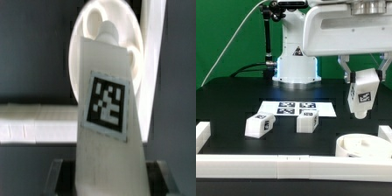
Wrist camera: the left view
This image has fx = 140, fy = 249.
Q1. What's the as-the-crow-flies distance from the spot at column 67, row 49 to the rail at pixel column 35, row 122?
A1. Approx. 3.0 inches

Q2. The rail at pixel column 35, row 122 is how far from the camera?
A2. Approx. 7.8 inches

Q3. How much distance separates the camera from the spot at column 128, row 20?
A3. Approx. 7.5 inches

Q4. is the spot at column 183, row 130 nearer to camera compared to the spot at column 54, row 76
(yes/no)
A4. No

